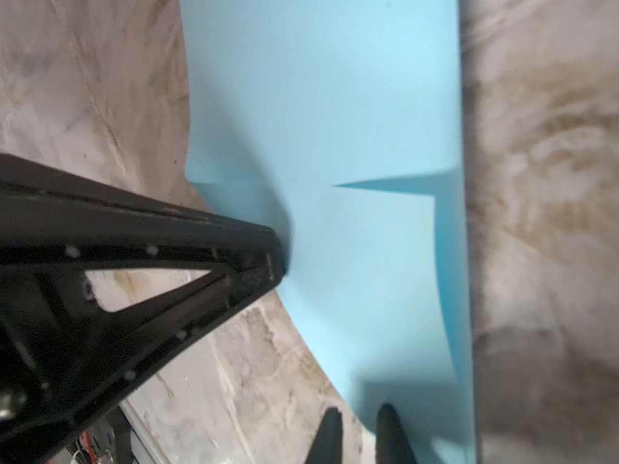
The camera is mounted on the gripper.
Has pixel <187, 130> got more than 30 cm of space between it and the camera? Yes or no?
no
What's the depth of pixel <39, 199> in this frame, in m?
It's 0.088 m away.
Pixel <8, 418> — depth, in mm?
It's roughly 91 mm from the lens.
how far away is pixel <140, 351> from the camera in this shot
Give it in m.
Somewhere near 0.101 m.
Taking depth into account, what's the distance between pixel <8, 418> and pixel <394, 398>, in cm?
Around 8.9 cm, point to point.
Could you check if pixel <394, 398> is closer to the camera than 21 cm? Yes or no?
yes
